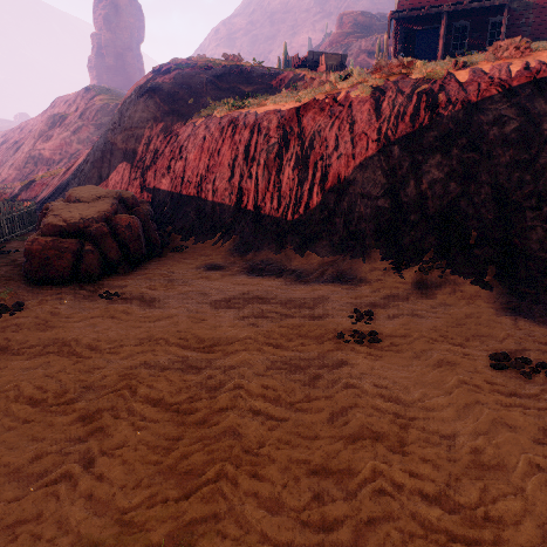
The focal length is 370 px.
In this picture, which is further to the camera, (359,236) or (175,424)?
(359,236)

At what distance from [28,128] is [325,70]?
208 ft

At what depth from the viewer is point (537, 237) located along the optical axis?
8125 millimetres

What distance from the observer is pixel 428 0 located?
23.5 m

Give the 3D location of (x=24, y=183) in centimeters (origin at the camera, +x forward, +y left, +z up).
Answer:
(2811, 1820, 654)

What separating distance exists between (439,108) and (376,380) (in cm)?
892

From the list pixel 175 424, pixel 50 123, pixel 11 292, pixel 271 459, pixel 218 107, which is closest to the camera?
pixel 271 459

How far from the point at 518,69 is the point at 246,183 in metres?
8.43

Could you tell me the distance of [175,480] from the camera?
330 centimetres

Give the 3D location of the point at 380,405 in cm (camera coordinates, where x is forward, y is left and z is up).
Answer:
(420, -122, -151)

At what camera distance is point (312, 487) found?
3.16 metres

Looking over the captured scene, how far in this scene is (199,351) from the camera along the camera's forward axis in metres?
5.57

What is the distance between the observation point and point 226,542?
2.71 metres

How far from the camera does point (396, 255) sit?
30.3 feet

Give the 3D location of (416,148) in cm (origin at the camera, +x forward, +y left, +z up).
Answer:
(1027, -392, 341)

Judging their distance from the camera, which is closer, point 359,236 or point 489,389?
point 489,389

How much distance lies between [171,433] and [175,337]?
91.2 inches

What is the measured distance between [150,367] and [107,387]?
61 centimetres

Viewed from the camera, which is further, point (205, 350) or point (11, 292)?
point (11, 292)

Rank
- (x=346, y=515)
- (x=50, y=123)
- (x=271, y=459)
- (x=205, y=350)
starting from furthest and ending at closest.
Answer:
1. (x=50, y=123)
2. (x=205, y=350)
3. (x=271, y=459)
4. (x=346, y=515)

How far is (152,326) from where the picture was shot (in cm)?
655

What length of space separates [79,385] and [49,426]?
2.53 feet

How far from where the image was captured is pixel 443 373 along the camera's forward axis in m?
4.83
